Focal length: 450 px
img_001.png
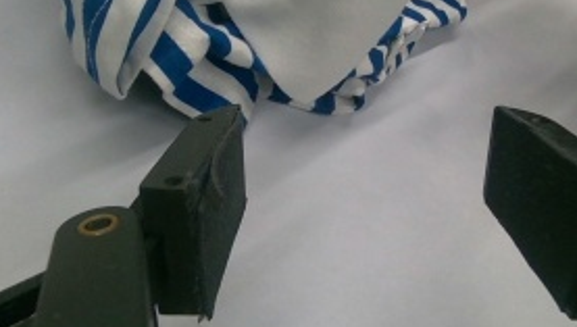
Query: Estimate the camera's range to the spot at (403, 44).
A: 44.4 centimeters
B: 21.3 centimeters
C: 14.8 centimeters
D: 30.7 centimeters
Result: B
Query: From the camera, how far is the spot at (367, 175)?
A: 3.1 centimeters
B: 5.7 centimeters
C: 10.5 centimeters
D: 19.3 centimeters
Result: D
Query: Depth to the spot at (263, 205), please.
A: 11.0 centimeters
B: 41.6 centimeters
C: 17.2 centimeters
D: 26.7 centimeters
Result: C
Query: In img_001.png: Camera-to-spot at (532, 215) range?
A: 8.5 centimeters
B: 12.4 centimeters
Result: A
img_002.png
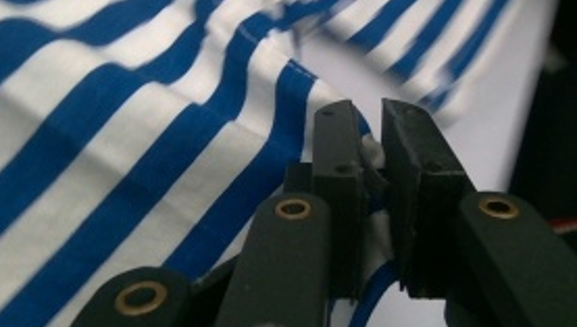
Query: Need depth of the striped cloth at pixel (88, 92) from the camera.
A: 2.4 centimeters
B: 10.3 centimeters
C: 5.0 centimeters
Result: B
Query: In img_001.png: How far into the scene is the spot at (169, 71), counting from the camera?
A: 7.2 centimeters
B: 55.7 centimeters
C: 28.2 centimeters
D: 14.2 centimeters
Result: D
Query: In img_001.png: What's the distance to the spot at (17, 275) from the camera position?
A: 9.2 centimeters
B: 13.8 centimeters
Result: B
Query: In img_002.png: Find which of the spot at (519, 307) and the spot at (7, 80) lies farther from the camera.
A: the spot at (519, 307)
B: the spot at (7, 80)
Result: B
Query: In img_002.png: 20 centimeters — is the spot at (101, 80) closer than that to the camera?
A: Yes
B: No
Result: A
